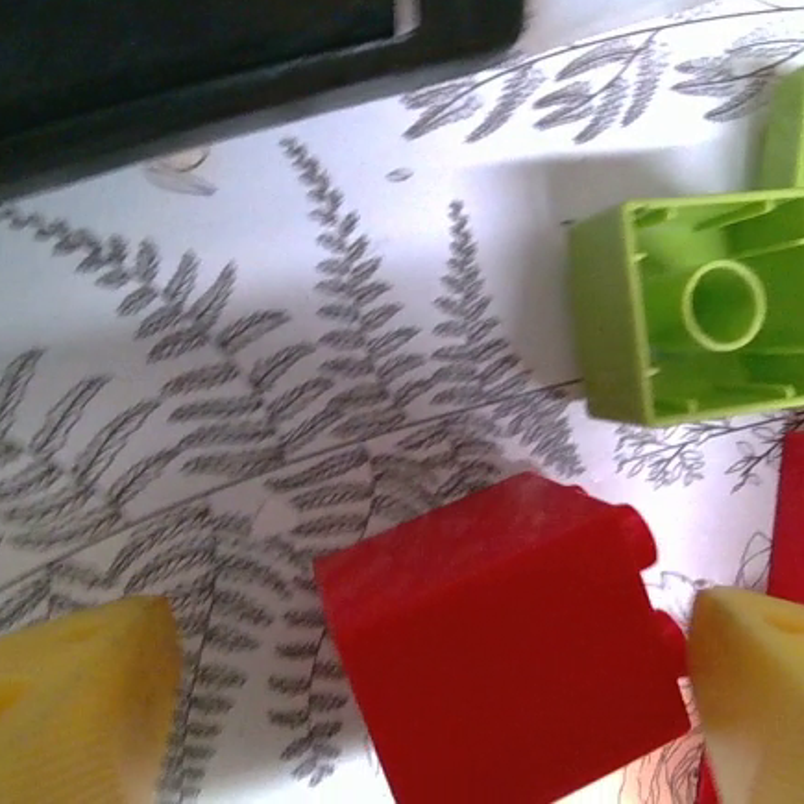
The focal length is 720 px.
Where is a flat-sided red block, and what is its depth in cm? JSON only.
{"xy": [512, 664], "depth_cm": 8.3}
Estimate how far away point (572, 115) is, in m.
0.122
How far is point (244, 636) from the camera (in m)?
0.110
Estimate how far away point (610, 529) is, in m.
0.086
